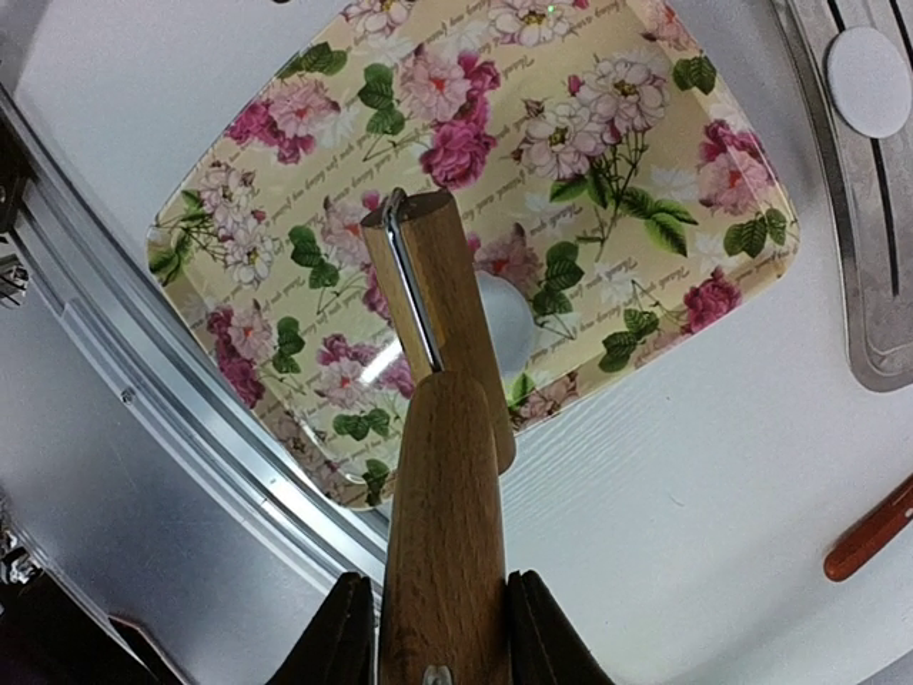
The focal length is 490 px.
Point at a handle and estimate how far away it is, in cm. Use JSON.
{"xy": [442, 617], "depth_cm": 7.4}
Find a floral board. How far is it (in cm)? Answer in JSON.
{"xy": [591, 143], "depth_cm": 19.9}
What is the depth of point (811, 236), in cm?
19.1
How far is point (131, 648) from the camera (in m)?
0.467
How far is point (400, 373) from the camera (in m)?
0.261
